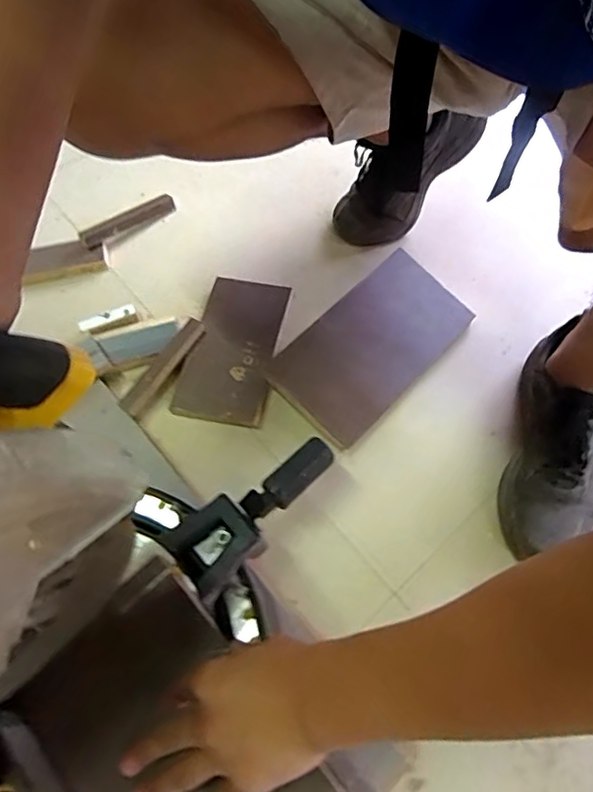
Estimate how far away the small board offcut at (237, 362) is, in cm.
71.6
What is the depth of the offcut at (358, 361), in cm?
71.1
